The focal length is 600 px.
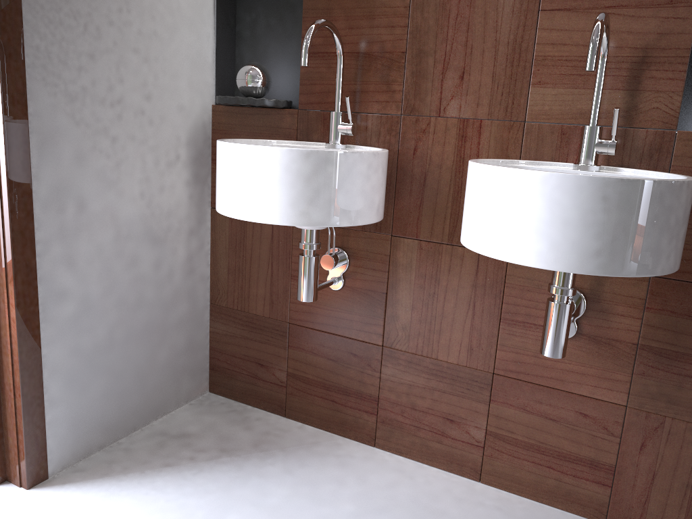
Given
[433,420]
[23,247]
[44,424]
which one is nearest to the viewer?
[23,247]

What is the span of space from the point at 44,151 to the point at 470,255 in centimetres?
104

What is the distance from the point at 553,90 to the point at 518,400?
761mm

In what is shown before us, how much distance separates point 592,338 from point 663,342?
0.49ft

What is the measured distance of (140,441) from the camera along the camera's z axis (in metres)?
1.72

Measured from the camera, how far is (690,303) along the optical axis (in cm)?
131

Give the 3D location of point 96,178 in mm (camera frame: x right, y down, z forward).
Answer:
(-627, -205, 1506)

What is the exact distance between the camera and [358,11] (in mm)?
1555

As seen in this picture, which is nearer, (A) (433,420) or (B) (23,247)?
(B) (23,247)

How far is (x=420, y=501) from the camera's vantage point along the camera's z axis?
1523 mm

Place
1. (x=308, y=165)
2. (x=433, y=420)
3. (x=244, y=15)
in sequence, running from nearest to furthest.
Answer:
(x=308, y=165) < (x=433, y=420) < (x=244, y=15)

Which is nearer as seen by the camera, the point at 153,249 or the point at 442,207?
the point at 442,207

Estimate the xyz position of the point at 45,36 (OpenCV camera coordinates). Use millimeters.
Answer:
(-666, -493, 1328)

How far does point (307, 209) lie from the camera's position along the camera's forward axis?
4.23 feet

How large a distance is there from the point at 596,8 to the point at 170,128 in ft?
3.70

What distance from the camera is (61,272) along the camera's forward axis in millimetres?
1461

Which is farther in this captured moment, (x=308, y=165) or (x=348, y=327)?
(x=348, y=327)

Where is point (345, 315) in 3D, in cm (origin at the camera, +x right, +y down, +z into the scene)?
(0, 16, 173)

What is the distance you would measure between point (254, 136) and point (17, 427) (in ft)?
3.24

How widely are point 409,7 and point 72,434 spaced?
1397mm

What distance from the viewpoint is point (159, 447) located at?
1693 mm

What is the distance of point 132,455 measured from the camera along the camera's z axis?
64.9 inches

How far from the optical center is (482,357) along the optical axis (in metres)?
1.55
